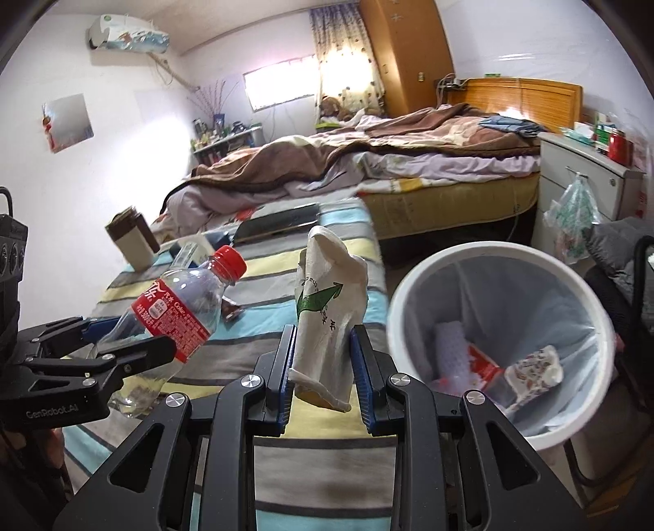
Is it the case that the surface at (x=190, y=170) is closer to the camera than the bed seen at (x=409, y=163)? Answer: no
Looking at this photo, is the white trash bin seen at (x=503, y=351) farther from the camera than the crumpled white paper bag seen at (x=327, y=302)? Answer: yes
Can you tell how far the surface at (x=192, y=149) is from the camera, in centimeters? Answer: approx. 225.9 cm
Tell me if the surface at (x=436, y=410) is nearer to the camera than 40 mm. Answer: no
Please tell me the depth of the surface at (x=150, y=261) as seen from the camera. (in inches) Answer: approx. 18.1 in
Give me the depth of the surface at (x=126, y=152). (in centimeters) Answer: approx. 134.3 cm
